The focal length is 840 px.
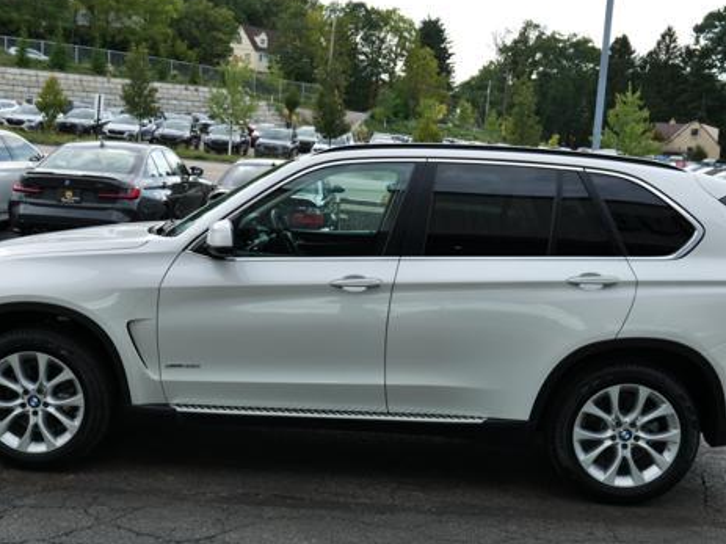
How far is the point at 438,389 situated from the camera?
4.22 metres

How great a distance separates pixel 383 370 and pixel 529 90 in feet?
133

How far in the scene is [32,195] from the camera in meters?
10.8

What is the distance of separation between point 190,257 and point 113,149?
8.16 metres

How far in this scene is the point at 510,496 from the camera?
14.6 ft

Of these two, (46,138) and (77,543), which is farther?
(46,138)

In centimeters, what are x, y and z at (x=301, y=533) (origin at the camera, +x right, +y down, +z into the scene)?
(-28, 121, 386)

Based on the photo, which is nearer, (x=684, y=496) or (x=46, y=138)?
(x=684, y=496)

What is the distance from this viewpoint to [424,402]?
4241 mm

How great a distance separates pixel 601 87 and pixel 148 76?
2496 cm

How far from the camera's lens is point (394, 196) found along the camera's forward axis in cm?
438

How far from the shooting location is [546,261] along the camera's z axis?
14.0 feet

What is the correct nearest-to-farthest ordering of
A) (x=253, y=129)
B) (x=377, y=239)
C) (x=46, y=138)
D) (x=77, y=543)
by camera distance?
(x=77, y=543) < (x=377, y=239) < (x=46, y=138) < (x=253, y=129)

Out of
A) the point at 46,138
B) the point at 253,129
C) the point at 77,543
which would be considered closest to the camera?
the point at 77,543

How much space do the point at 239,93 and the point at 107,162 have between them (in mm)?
30469

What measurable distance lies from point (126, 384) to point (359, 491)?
134 centimetres

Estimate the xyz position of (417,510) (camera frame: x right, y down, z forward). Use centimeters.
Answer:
(28, 120, 420)

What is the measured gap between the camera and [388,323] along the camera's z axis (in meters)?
4.19

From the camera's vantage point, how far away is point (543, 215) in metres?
4.34

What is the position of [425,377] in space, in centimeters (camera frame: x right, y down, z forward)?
(32, 53, 422)

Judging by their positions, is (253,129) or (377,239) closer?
(377,239)

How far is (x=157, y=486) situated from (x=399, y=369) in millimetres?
1404

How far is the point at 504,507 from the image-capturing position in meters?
4.30
